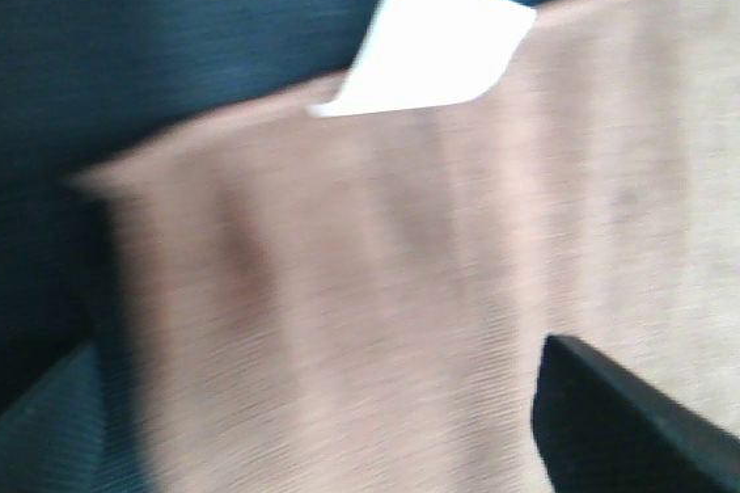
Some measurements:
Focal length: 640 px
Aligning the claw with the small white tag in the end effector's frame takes 3cm to the right and 6cm up.
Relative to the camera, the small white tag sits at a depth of 14cm.
